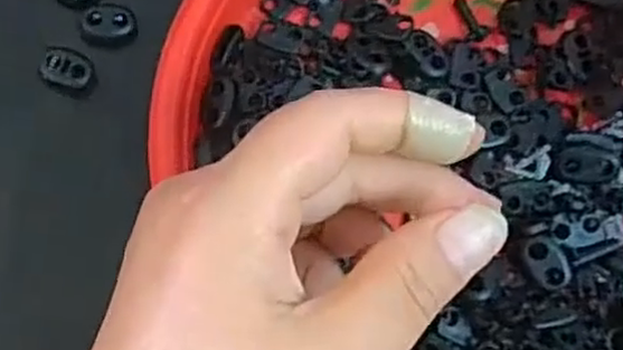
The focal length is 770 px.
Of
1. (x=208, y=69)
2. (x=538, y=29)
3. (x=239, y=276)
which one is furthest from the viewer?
(x=538, y=29)

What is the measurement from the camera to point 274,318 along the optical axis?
0.185 m

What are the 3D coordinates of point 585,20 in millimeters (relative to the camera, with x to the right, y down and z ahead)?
(105, -61, 327)

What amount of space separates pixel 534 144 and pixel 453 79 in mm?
38

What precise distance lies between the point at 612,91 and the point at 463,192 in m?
0.116

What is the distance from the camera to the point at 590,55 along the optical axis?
0.320 meters

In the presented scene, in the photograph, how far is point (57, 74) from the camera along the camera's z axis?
0.935ft

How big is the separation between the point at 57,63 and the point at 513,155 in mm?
176

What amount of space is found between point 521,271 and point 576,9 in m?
0.110

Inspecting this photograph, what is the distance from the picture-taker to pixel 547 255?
29.1cm

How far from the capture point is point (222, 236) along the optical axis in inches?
7.32

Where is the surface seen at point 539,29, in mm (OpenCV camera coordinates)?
(87, -57, 323)

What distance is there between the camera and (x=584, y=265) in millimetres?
297

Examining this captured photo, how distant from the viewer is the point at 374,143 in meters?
0.207

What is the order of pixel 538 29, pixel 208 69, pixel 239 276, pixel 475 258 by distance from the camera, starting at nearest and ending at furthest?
1. pixel 239 276
2. pixel 475 258
3. pixel 208 69
4. pixel 538 29

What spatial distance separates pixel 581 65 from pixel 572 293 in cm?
8.8

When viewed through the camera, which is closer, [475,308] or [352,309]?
[352,309]

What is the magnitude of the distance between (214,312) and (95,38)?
0.155 m

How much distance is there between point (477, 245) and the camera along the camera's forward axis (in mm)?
209

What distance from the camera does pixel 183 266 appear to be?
0.186 meters

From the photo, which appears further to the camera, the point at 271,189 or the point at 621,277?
the point at 621,277

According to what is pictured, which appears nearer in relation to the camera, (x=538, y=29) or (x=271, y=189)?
(x=271, y=189)

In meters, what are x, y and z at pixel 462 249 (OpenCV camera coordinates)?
(0.038, 0.019, 0.209)
